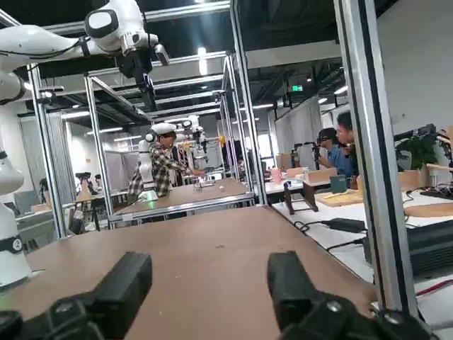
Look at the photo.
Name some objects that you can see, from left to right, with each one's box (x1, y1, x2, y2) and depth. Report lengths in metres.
- gray curtain: [20, 113, 76, 204]; 5.712 m
- silver metal frame: [44, 1, 230, 35]; 1.483 m
- silver metal frame: [88, 51, 226, 76]; 2.279 m
- silver metal frame: [90, 76, 146, 117]; 2.463 m
- silver metal frame: [230, 0, 267, 205]; 1.539 m
- pink bottle: [271, 167, 282, 183]; 2.819 m
- green exit sign: [292, 85, 303, 91]; 6.581 m
- black power adapter: [321, 218, 366, 233]; 0.882 m
- silver metal frame: [335, 0, 418, 317]; 0.385 m

